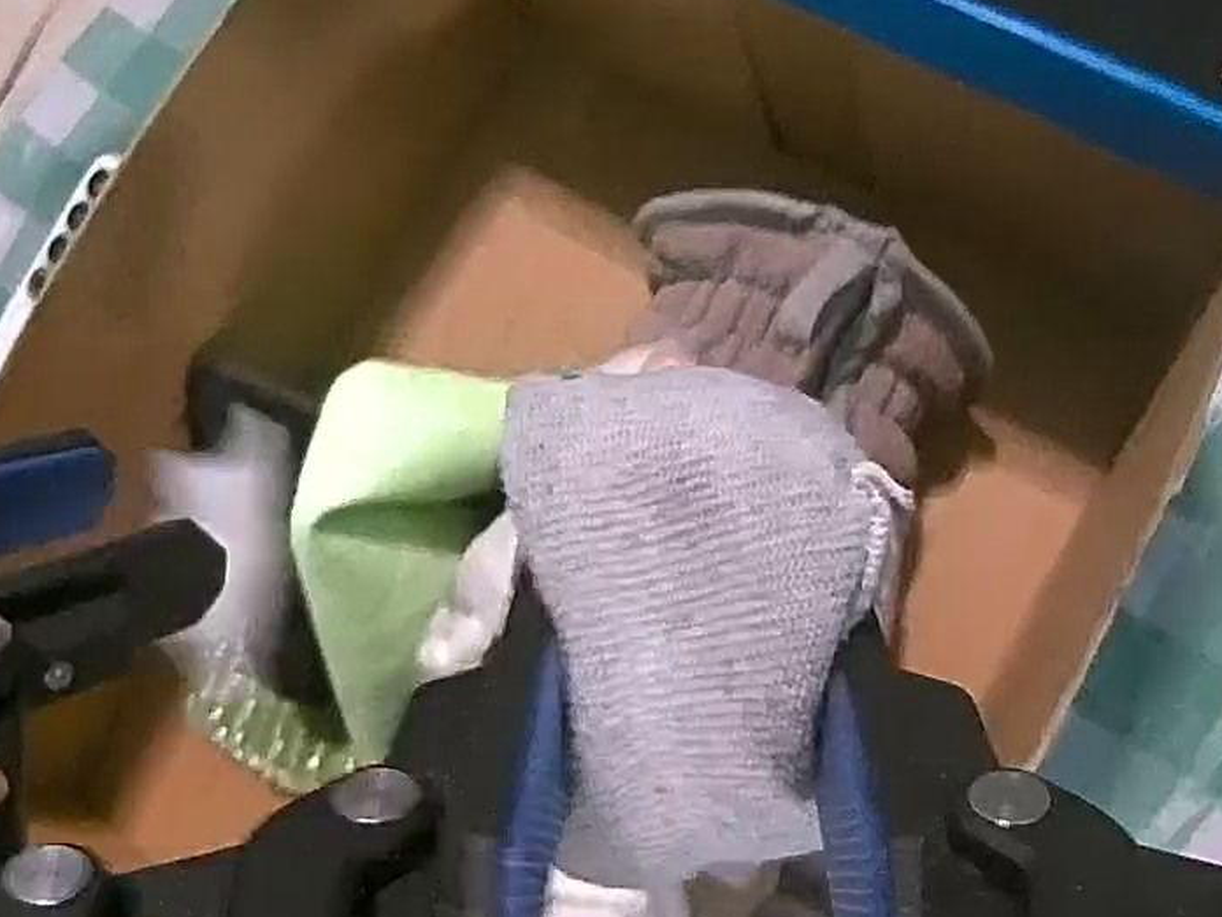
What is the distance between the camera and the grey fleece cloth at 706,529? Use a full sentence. From where the picture was taken, the grey fleece cloth at 706,529 is about 9.9 centimetres away.
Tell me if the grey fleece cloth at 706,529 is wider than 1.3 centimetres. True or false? True.
